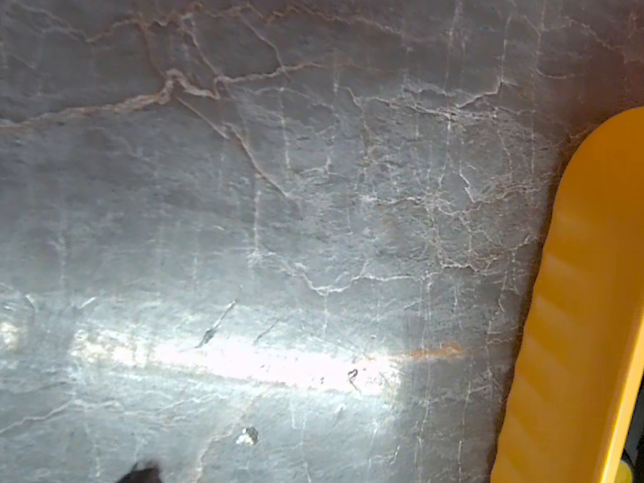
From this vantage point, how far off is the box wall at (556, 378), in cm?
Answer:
17.8 cm
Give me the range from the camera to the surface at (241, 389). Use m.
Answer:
0.186 m
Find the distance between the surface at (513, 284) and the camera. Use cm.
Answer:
20.4 cm
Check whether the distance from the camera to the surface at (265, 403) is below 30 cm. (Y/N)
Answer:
Y
